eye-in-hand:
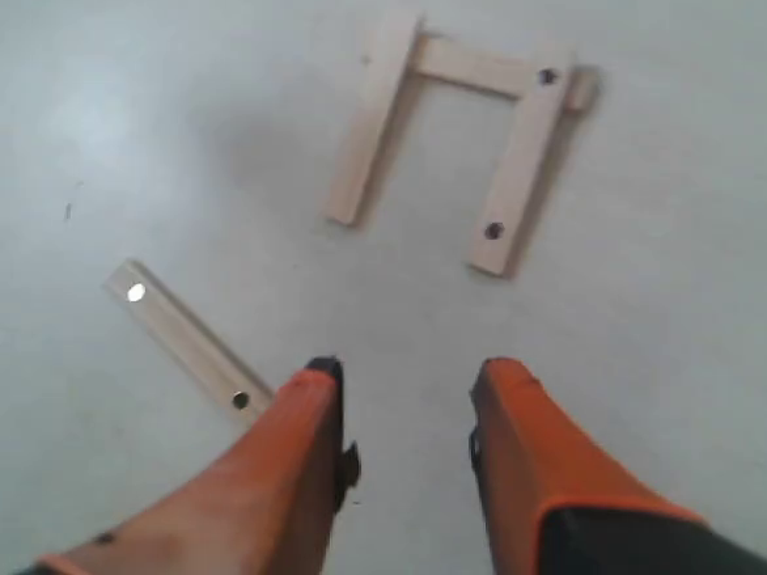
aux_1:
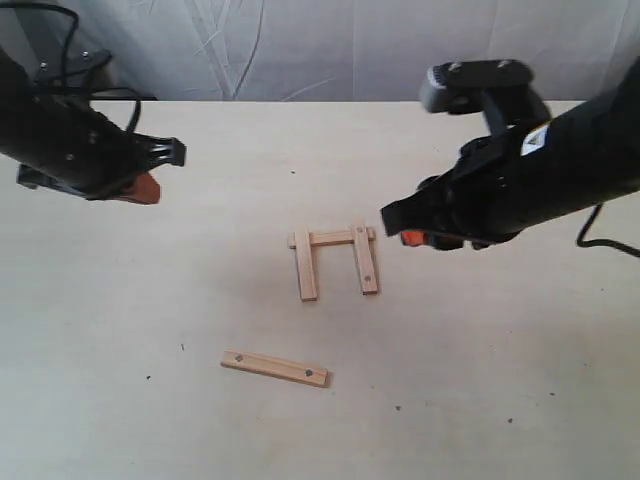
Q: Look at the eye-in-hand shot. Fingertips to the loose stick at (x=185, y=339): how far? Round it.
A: 21 cm
